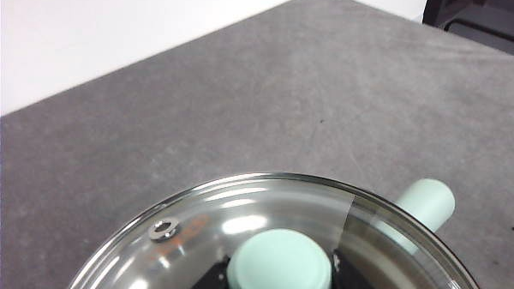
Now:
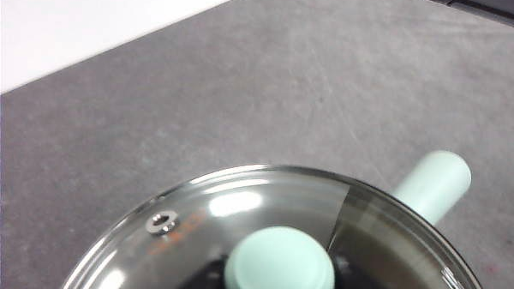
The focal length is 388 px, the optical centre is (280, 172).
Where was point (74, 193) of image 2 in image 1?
[88, 206]
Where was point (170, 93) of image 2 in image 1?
[179, 111]
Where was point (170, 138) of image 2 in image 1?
[179, 155]
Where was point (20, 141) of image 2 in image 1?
[37, 155]
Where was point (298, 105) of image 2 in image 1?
[300, 126]
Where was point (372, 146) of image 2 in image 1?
[369, 167]
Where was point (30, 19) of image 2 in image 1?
[49, 39]
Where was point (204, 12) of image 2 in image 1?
[212, 33]
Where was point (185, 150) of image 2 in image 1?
[193, 167]
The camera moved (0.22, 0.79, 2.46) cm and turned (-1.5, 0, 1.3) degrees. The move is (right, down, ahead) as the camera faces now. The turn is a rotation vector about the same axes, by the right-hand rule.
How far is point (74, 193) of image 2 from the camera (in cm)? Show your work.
Match in image 1: (88, 206)
Lens distortion: small
Without the rotation = (88, 206) rotated by (1.5, 0, -1.3) degrees = (89, 200)
Parallax in x = 89 - 74 = 15 px
Pixels from centre = 89 - 280 = -191 px
Depth = (focal length * move right - pixels from centre * move ahead) / parallax = (388 * 0.22 - (-191) * 2.46) / 15 = (85.36 - (-469.86)) / 15 = 555.22 / 15 = 37.0 cm
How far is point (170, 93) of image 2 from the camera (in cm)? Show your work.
Match in image 1: (179, 111)
Lens distortion: small
Without the rotation = (179, 111) rotated by (1.5, 0, -1.3) degrees = (177, 103)
Parallax in y = 103 - 93 = 10 px
Pixels from centre = 103 - 172 = -69 px
Depth = (focal length * move down - pixels from centre * move ahead) / parallax = (388 * 0.79 - (-69) * 2.46) / 10 = (306.52 - (-169.74)) / 10 = 476.26 / 10 = 47.6 cm
